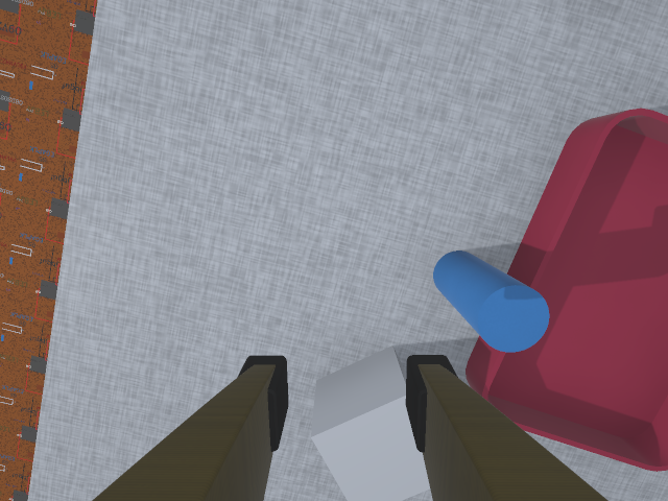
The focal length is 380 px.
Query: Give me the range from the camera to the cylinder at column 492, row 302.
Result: 16 cm
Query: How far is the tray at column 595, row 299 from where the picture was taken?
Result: 23 cm
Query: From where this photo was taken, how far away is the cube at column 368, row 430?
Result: 19 cm
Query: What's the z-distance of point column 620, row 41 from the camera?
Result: 20 cm
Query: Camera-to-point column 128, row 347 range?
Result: 24 cm
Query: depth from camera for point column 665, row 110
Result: 21 cm
